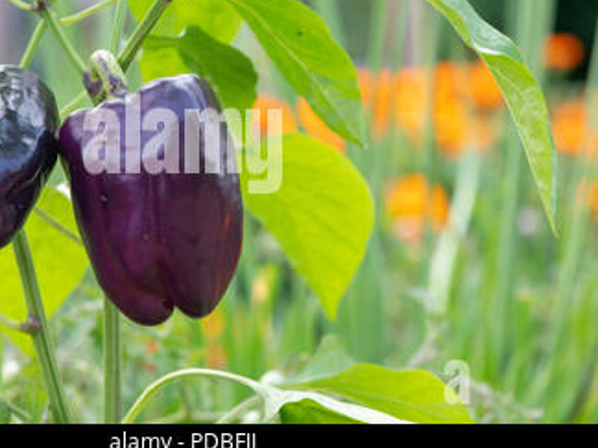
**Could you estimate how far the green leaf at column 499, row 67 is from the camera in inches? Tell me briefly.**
Estimated at 23.4 inches.

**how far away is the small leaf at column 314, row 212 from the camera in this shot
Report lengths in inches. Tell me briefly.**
I'd say 28.8 inches.

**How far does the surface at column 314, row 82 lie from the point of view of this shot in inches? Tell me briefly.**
I'd say 26.5 inches.

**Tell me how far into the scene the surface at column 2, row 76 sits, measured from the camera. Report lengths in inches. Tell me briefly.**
Depth: 23.5 inches.

